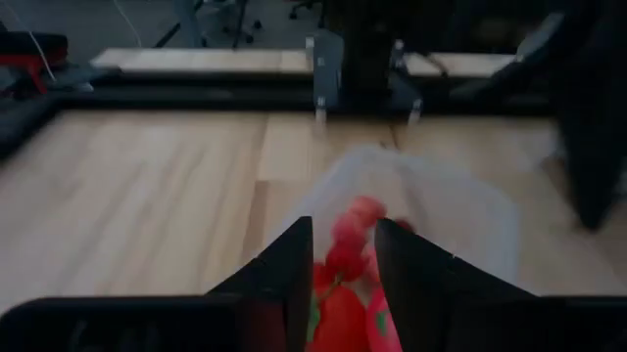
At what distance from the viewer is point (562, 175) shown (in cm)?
31.6

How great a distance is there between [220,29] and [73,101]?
2938 mm

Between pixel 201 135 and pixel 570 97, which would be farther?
pixel 201 135

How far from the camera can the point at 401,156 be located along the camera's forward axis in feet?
1.077

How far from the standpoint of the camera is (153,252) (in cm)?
23.8

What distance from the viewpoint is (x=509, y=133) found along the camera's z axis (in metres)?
0.369

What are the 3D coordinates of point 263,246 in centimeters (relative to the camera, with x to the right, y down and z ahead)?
(-4.0, 5.2, 24.4)

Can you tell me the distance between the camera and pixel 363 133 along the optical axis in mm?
360

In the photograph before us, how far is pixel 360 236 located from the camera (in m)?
0.218

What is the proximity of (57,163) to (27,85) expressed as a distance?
8.138 ft

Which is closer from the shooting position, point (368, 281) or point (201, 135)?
point (368, 281)

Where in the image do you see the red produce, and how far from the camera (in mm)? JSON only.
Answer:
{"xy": [349, 242], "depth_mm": 209}

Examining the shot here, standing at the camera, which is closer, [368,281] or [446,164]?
[368,281]

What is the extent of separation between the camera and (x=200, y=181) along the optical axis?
0.297m

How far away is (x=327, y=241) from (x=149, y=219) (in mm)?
149

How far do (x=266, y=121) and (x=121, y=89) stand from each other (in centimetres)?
19.6

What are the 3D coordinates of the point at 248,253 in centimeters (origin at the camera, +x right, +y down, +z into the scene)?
(-5.1, 5.6, 23.9)

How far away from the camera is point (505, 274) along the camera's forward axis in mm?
231
